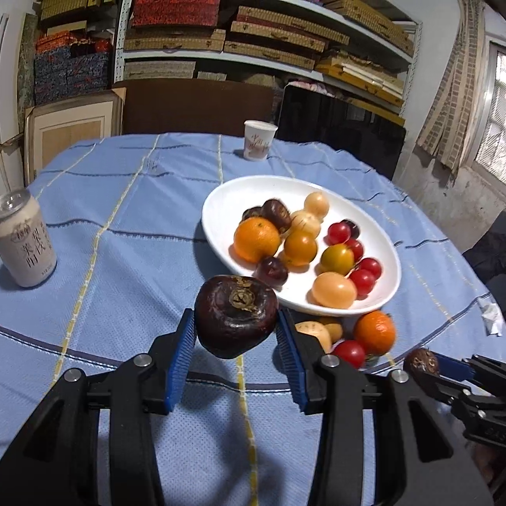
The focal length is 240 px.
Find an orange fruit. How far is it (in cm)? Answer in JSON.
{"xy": [257, 238], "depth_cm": 22.8}
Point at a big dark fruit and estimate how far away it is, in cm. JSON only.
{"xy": [235, 311], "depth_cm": 11.0}
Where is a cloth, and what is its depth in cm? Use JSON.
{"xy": [121, 202], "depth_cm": 31.2}
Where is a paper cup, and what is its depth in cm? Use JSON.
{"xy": [259, 132], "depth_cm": 45.0}
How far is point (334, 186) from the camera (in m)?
0.478
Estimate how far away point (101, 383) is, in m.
0.067
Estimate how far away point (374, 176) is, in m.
0.564
